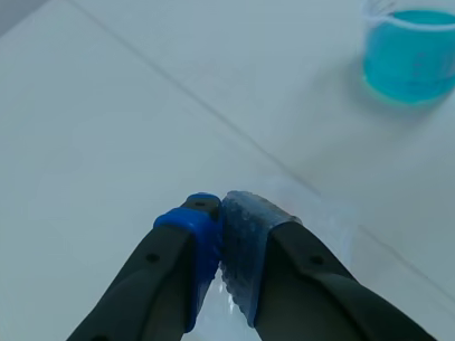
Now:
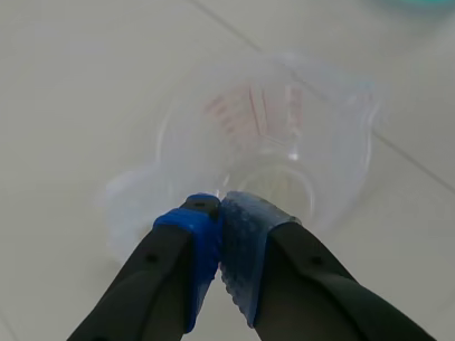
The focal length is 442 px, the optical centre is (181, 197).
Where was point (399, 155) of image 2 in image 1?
[383, 249]
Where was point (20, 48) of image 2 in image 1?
[43, 140]
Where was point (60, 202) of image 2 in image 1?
[80, 287]
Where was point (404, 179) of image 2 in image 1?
[387, 271]
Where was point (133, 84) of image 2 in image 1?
[145, 176]
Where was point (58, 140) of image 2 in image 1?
[78, 227]
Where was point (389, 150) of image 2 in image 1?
[374, 244]
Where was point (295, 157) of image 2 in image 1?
hidden
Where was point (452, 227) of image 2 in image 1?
[431, 318]
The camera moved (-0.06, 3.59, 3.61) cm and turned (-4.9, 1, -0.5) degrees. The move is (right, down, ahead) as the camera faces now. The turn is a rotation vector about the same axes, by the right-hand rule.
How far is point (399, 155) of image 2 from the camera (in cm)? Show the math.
Match in image 1: (383, 249)
Lens distortion: small
Corrected for the turn = (383, 249) rotated by (4.9, -1, 0.5) degrees = (372, 212)
Parallax in y = 212 - 155 = 57 px
Pixels from centre = 212 - 197 = 15 px
Depth = (focal length × move down - pixels from centre × move ahead) / parallax = (442 × 3.59 - 15 × 3.61) / 57 = (1586.78 - 54.15) / 57 = 1532.63 / 57 = 26.9 cm
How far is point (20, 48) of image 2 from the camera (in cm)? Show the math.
Match in image 1: (43, 140)
Lens distortion: small
Corrected for the turn = (43, 140) rotated by (4.9, -1, 0.5) degrees = (33, 99)
Parallax in y = 99 - 48 = 51 px
Pixels from centre = 99 - 197 = -98 px
Depth = (focal length × move down - pixels from centre × move ahead) / parallax = (442 × 3.59 - (-98) × 3.61) / 51 = (1586.78 - (-353.78)) / 51 = 1940.56 / 51 = 38.1 cm
